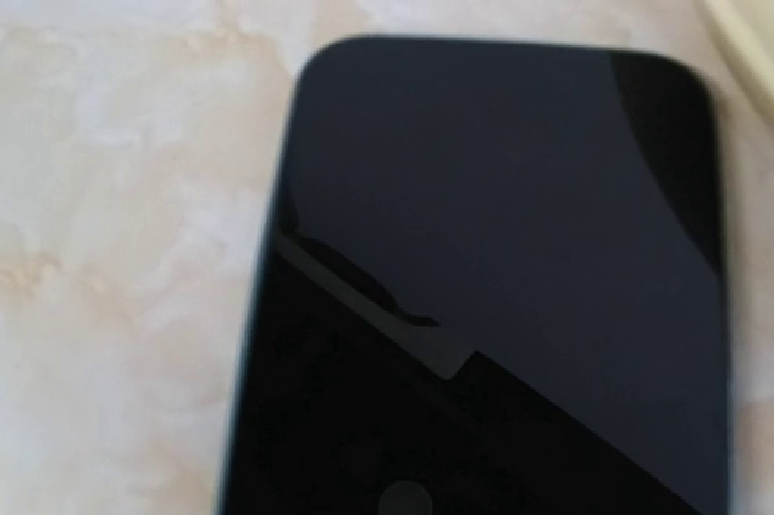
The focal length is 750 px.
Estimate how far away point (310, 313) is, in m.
0.11
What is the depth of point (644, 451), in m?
0.10
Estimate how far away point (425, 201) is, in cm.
11.1
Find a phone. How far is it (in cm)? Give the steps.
Position in the image: (475, 499)
Edge pixels: (243, 369), (728, 383)
Size in pixels = sqrt((728 - 243)^2 + (383 - 369)^2) = 485 px
Physical size: about 6.9 cm
Distance from the camera = focal length * physical size / size in pixels = 750 * 6.9 / 485 = 10.7 cm
